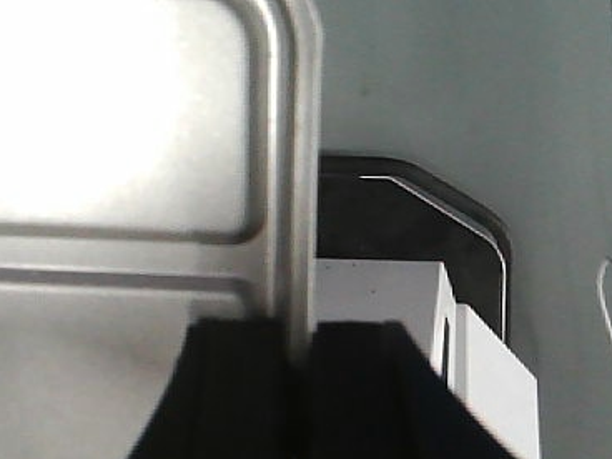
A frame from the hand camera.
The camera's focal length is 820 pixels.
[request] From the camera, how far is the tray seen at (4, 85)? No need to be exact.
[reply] Roughly 0.12 m.
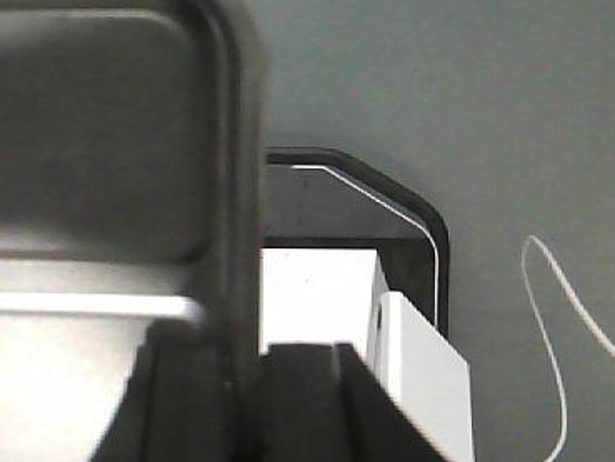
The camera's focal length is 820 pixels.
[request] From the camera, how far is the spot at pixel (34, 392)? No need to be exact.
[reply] Roughly 0.16 m.
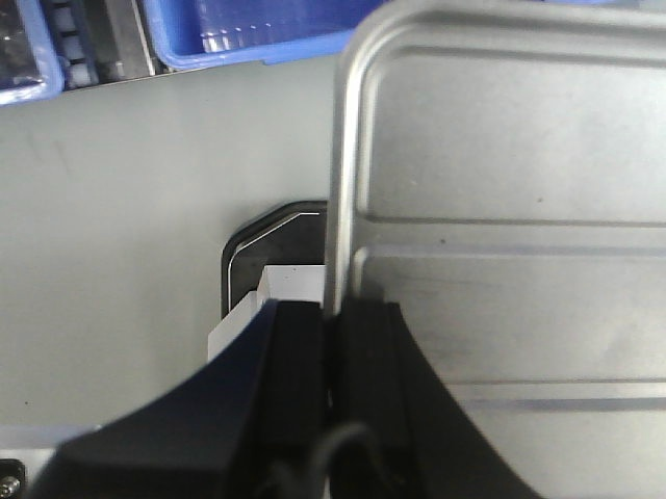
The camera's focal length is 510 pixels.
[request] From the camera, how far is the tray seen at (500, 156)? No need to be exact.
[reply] Roughly 0.12 m.
